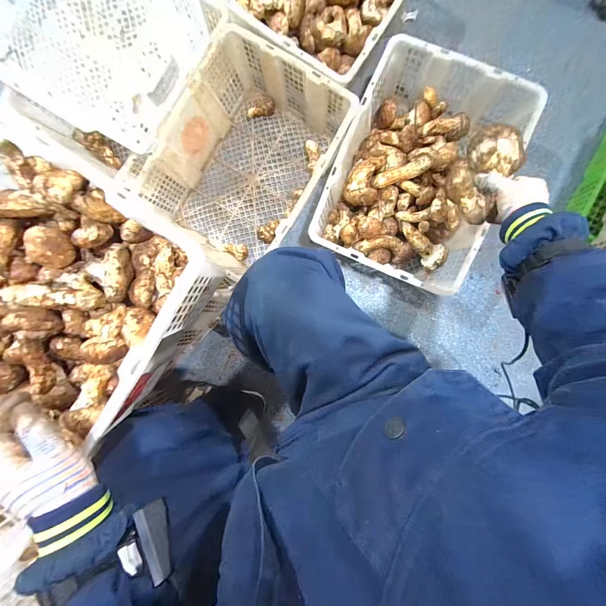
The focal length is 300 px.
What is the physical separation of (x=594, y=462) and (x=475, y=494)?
0.159 feet

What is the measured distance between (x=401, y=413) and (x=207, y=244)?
75.1cm

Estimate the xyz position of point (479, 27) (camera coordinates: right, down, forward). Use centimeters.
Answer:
(44.7, -69.7, 74.8)

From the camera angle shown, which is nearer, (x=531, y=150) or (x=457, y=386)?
(x=457, y=386)

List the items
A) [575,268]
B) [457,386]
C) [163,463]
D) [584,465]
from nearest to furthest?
[584,465]
[457,386]
[575,268]
[163,463]

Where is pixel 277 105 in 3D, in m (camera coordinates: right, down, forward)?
(-0.068, -0.516, 0.772)

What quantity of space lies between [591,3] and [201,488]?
4.338 feet

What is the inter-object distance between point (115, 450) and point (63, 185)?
344 mm

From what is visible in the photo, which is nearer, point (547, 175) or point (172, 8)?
point (172, 8)

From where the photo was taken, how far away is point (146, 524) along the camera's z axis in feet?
0.981

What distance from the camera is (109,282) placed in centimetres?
38.9

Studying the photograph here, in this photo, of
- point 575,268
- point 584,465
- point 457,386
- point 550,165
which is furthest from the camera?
point 550,165

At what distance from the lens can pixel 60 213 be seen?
1.249 ft

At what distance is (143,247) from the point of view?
1.433ft

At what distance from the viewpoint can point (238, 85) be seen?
757 millimetres

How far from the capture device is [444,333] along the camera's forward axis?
2.606 feet

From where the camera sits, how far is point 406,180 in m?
0.691

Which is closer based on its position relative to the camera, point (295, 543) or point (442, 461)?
point (442, 461)

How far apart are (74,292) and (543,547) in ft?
1.584

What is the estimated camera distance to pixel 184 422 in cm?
47.4

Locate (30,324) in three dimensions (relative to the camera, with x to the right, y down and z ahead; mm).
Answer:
(-327, 26, 355)

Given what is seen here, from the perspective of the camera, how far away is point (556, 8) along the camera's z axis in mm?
721

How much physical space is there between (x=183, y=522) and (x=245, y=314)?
270 mm
